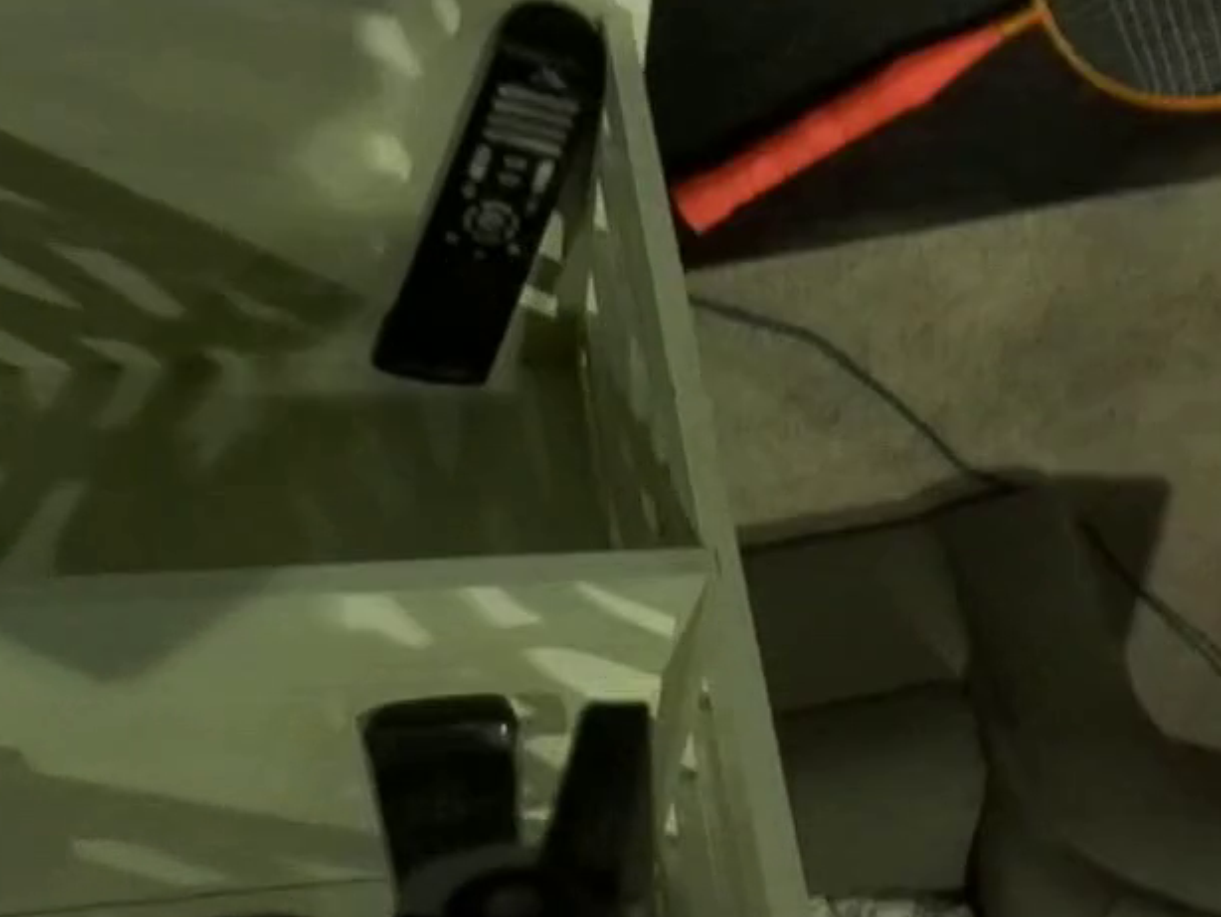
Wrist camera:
true width of the black remote at [539, 94]	5 cm
the black remote at [539, 94] observed depth	65 cm
